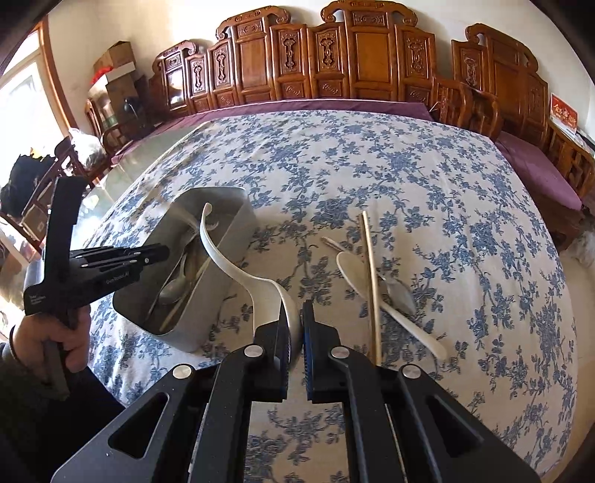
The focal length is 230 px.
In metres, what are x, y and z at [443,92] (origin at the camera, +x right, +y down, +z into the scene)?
(0.638, -0.685, 0.655)

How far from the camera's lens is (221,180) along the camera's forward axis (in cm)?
41.5

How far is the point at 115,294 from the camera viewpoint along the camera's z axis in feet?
0.680

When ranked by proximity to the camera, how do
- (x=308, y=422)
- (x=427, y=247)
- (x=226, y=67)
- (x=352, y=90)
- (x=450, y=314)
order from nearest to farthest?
(x=308, y=422), (x=450, y=314), (x=427, y=247), (x=352, y=90), (x=226, y=67)

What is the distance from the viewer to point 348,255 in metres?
0.241

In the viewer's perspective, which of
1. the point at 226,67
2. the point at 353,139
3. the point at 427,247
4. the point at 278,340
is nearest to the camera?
the point at 278,340

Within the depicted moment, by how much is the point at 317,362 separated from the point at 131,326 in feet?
0.947

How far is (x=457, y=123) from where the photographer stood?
0.543 metres

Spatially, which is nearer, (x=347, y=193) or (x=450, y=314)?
(x=450, y=314)

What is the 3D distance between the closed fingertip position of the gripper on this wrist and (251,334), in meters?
0.113

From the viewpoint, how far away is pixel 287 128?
53.4 centimetres

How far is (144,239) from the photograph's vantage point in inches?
13.53

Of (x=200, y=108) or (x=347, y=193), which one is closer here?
(x=347, y=193)

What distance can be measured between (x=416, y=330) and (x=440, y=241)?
0.133 m

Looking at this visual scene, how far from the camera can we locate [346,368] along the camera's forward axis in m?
0.066

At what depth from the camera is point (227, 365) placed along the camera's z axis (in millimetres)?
65

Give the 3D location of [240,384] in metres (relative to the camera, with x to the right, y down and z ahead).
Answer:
(-0.016, 0.039, 0.058)

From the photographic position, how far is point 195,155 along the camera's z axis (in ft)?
1.711

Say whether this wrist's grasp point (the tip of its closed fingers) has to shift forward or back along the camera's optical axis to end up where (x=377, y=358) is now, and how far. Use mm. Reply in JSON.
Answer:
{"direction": "forward", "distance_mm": 52}

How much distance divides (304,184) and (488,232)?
0.998ft

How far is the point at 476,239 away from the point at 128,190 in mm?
769

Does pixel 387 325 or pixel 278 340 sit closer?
pixel 278 340

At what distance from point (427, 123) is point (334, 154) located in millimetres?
355

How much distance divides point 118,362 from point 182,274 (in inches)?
6.21

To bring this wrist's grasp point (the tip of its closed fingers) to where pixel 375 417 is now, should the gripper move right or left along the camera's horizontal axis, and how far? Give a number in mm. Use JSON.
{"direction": "right", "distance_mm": 19}

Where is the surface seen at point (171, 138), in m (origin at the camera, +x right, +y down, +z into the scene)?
(-0.474, -0.429, 0.703)

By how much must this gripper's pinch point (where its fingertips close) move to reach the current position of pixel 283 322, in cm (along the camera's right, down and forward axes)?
(-0.7, -0.6, -3.4)
